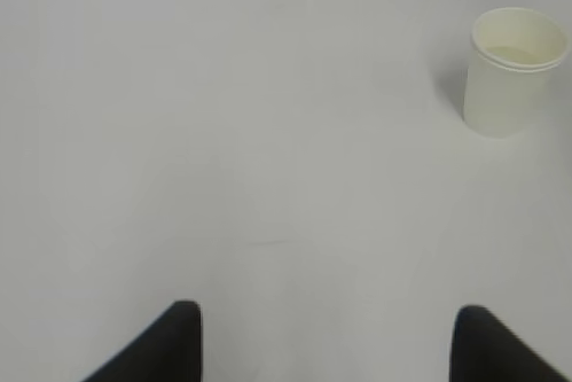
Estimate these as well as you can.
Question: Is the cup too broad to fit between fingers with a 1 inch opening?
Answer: yep

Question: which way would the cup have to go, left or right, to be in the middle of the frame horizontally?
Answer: left

